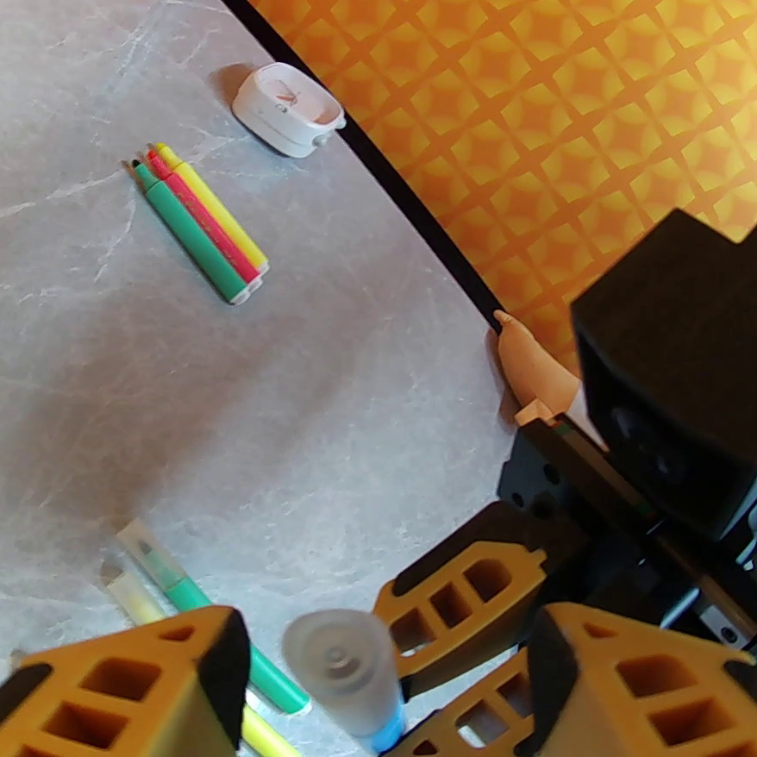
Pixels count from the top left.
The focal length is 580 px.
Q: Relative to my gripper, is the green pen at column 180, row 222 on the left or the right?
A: Left!
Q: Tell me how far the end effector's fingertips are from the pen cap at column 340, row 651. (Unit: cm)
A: Close to 0.9 centimetres.
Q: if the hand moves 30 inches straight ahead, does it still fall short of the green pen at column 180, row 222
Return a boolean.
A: False
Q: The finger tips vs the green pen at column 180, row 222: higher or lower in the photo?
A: In the photo, the finger tips appear lower than the green pen at column 180, row 222.
